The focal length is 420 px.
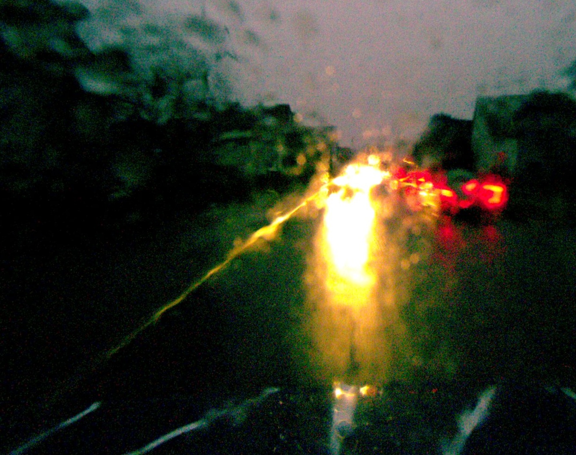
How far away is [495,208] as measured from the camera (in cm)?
1108

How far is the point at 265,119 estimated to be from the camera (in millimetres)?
53068

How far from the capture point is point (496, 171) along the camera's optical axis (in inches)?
1443

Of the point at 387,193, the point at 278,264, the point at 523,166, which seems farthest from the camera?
the point at 523,166

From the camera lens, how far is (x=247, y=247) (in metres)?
9.37

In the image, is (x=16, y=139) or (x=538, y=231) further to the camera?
(x=16, y=139)

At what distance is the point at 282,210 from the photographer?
717 inches

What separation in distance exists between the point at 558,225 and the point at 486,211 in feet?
6.71

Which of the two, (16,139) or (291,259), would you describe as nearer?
(291,259)

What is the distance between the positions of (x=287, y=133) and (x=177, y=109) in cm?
4229

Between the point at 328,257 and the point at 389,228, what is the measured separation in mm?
3861

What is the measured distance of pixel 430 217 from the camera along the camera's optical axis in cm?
1355

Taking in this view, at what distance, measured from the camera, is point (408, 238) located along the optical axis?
9703mm

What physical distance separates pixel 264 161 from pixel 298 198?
3025 cm

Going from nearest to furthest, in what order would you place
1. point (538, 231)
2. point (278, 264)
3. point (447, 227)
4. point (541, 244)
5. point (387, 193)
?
point (278, 264), point (541, 244), point (538, 231), point (447, 227), point (387, 193)

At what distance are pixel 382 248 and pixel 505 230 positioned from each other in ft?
13.9

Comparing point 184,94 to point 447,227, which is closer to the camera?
point 447,227

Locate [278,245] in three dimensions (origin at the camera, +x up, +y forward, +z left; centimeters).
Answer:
(-39, 1006, 18)

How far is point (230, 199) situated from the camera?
785 inches

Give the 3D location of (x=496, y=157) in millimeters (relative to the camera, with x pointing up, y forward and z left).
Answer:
(6730, 39135, -20642)

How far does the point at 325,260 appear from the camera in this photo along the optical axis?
8.04 metres

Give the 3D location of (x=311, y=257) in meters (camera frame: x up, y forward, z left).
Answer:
(-0.58, 8.38, -0.49)

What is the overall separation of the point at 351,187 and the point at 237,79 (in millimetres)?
14956
